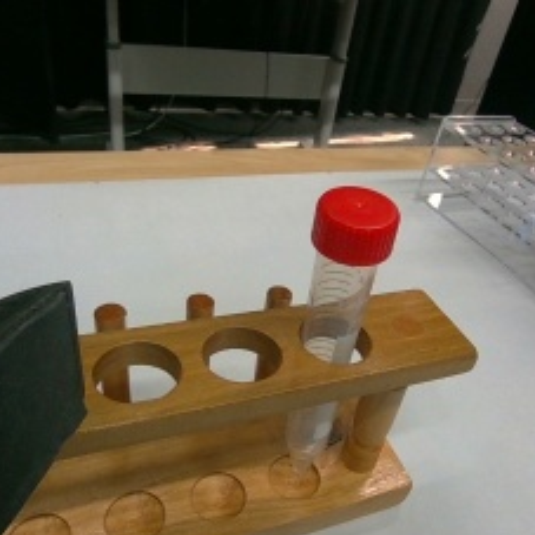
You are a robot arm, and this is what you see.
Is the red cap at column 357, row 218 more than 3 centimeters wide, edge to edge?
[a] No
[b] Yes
[a] No
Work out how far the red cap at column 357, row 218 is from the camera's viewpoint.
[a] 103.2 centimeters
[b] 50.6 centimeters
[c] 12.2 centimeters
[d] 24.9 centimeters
[c] 12.2 centimeters
